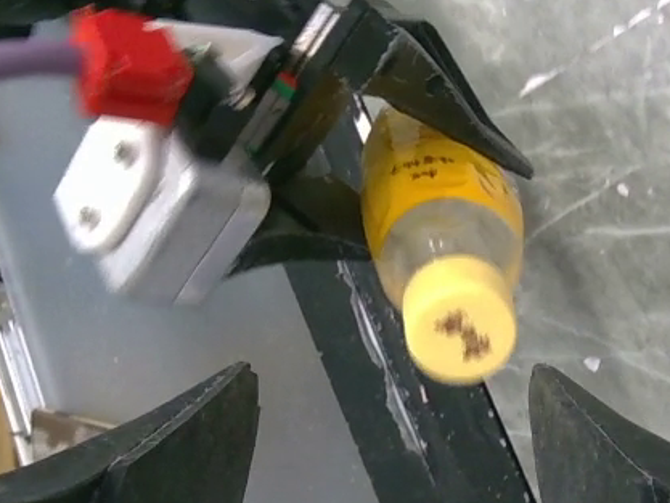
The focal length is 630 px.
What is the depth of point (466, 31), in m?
0.41
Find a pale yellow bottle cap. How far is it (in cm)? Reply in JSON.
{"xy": [458, 302], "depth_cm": 16.2}
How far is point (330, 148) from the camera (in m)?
0.47
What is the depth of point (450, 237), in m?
0.19
